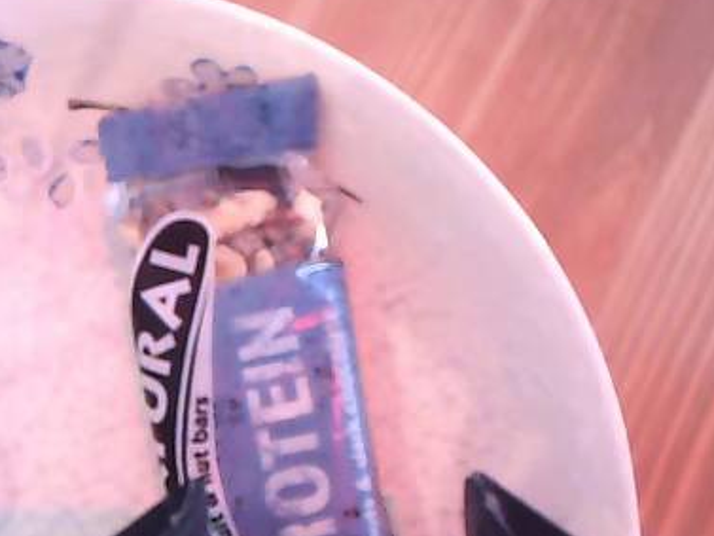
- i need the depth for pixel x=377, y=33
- Approx. 20.0 centimetres
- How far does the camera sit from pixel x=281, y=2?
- Approx. 19.8 centimetres
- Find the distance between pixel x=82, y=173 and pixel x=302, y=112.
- Approx. 4.7 centimetres
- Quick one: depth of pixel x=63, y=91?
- Approx. 16.3 centimetres
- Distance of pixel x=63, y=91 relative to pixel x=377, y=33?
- Approx. 7.4 centimetres
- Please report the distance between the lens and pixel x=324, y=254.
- Approx. 15.5 centimetres
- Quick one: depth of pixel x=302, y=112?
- Approx. 15.9 centimetres
